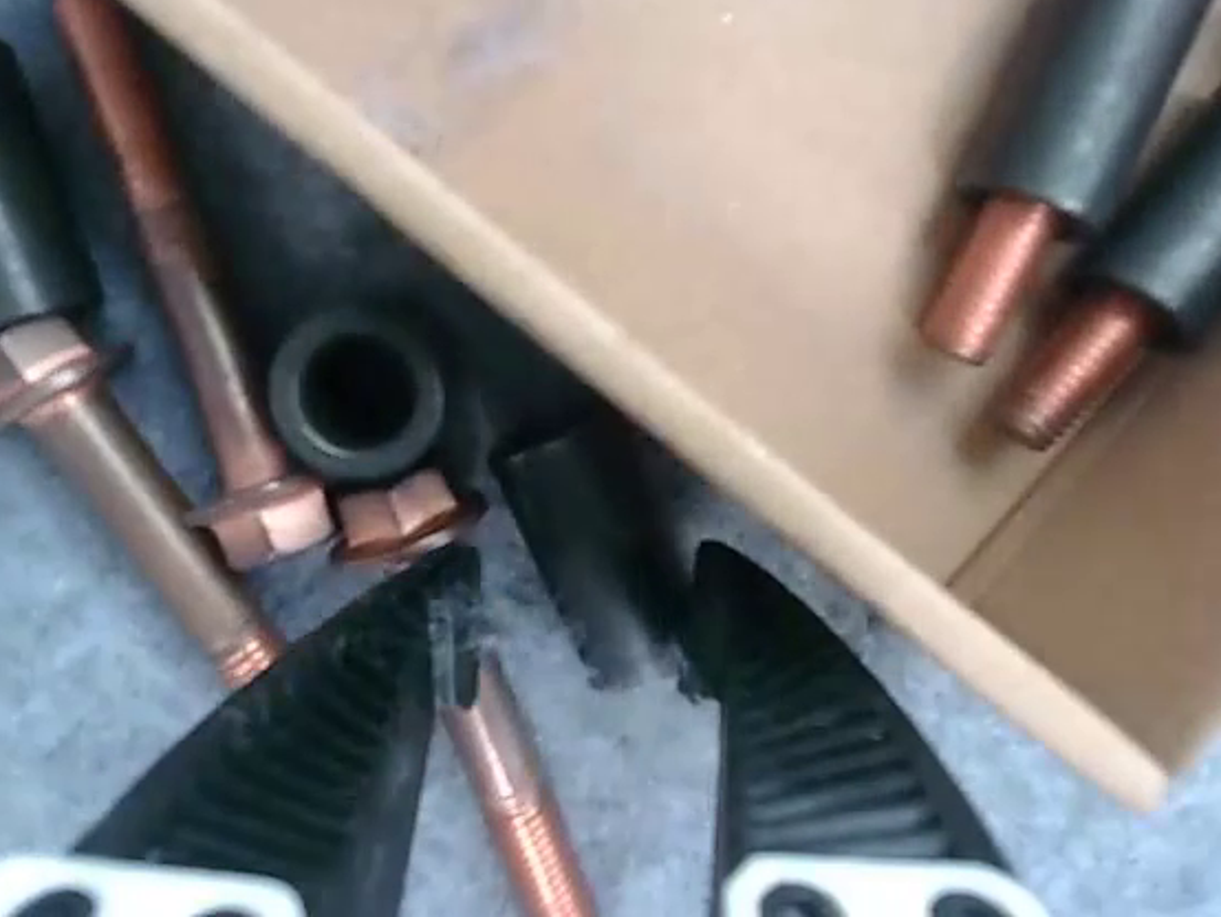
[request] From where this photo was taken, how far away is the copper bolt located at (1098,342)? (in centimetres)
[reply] Close to 12.4 centimetres.
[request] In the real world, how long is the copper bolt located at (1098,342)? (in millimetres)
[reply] around 22 millimetres
